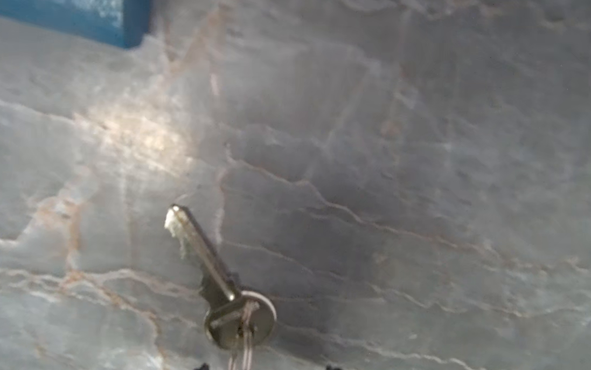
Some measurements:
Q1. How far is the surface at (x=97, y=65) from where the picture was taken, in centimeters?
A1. 7.2 centimeters.

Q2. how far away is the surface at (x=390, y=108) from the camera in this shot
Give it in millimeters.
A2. 78 millimeters.

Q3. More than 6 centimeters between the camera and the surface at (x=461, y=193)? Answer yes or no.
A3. Yes.

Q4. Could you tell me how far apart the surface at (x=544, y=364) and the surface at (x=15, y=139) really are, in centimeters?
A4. 14.7 centimeters.

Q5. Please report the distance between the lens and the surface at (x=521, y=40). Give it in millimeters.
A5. 74 millimeters.

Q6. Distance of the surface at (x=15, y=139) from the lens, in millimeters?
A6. 78 millimeters.

